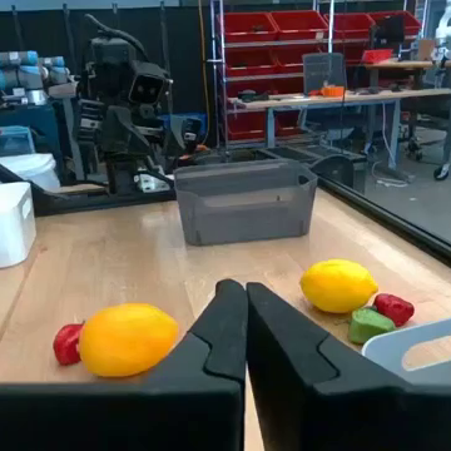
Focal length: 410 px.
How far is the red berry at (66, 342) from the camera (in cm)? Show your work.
Real span: about 3.4 cm
Endpoints: (65, 365), (68, 325)
Span in pixels = sqrt((68 - 65)^2 + (365 - 325)^2) = 40 px
Depth = focal length * real span / span in pixels = 410 * 3.4 / 40 = 34.9 cm
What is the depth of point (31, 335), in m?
0.39
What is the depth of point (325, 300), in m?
0.38
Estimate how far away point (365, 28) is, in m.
4.08
